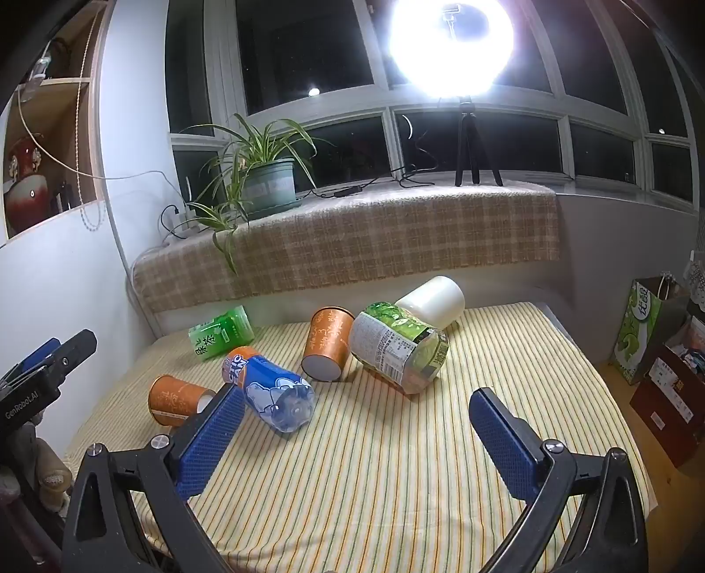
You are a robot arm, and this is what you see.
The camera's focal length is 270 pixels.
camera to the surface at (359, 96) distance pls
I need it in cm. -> ~89.2cm
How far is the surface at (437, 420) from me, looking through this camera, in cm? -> ~25.9cm
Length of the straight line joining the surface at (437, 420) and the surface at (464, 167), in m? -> ~0.452m
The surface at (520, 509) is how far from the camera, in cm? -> ~14.5cm
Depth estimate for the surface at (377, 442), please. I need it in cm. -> ~25.0cm
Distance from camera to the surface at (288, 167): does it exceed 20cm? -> yes
